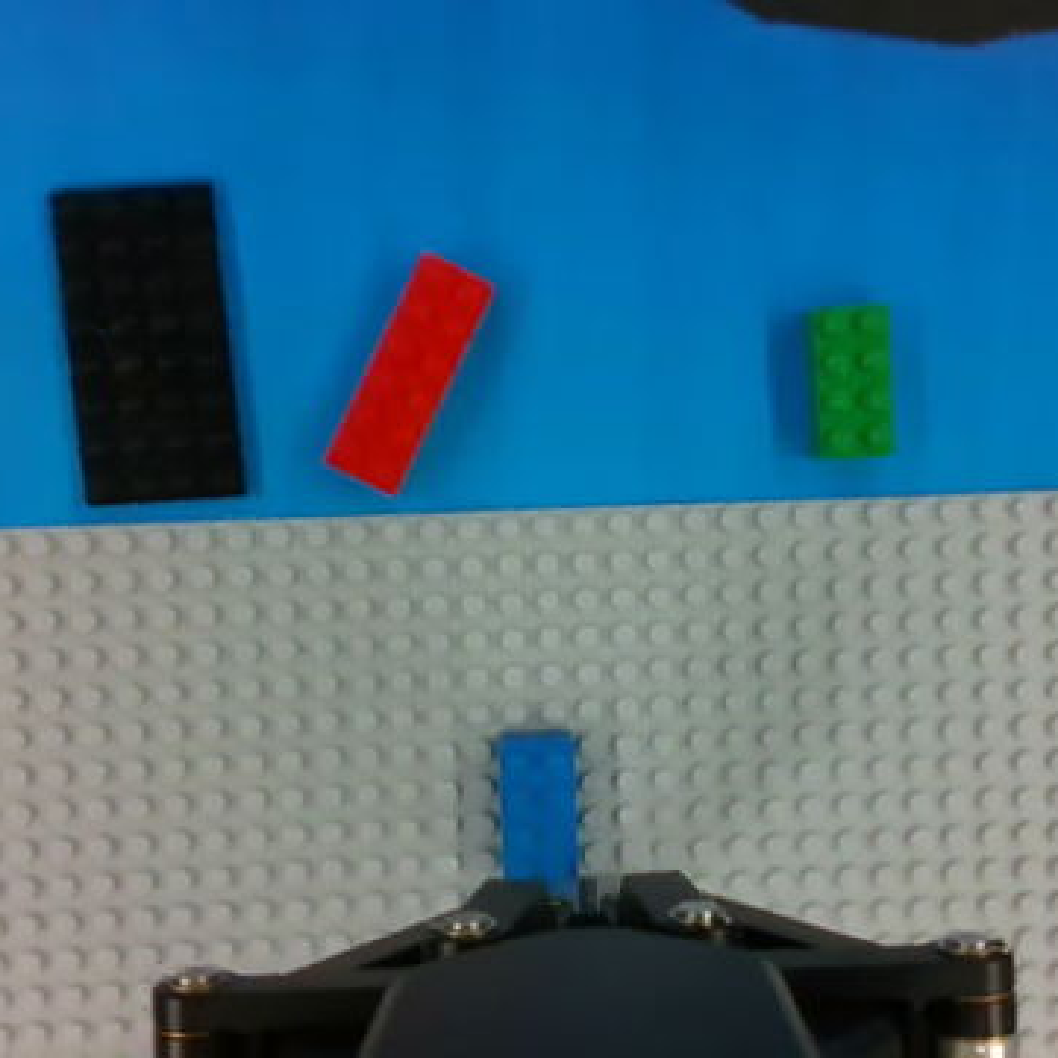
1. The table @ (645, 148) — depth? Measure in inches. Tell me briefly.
The z-distance from the camera to the table @ (645, 148) is 11.0 inches.
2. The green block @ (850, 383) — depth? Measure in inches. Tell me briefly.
The z-distance from the camera to the green block @ (850, 383) is 10.9 inches.
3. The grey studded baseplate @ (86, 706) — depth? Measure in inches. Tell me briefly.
The z-distance from the camera to the grey studded baseplate @ (86, 706) is 10.8 inches.
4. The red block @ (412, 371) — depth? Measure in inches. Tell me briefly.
The z-distance from the camera to the red block @ (412, 371) is 10.6 inches.
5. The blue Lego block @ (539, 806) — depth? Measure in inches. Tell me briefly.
The z-distance from the camera to the blue Lego block @ (539, 806) is 11.0 inches.
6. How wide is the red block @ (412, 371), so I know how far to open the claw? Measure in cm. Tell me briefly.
The red block @ (412, 371) has a width of 1.6 centimeters.
